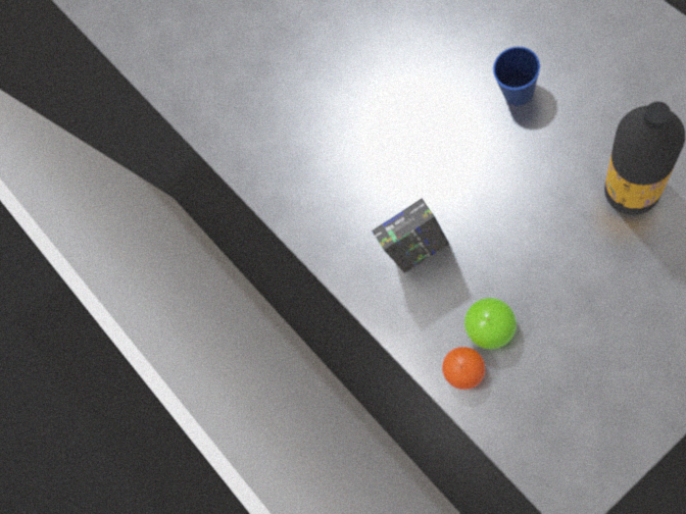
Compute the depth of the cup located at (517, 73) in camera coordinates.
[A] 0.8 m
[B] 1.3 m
B
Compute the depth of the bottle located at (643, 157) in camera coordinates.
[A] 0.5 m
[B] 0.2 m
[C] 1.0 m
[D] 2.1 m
C
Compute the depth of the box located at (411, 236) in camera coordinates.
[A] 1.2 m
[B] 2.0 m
A
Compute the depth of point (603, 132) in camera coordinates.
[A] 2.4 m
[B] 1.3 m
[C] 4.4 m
B
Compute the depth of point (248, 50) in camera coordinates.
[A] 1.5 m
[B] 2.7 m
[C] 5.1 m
A
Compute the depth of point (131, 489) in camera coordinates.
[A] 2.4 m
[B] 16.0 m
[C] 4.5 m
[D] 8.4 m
A
